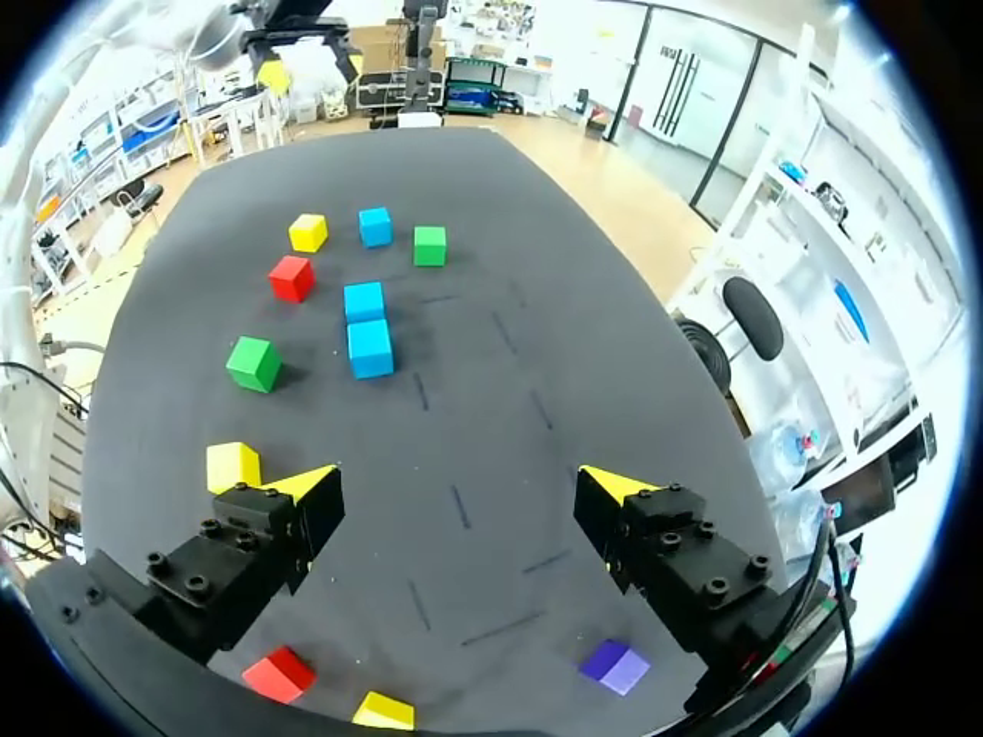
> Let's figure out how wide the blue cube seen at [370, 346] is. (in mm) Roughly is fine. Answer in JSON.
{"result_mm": 30}
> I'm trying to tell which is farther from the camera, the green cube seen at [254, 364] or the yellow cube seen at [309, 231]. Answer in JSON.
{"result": "yellow cube"}
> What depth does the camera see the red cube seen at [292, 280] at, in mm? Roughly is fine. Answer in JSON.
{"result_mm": 247}
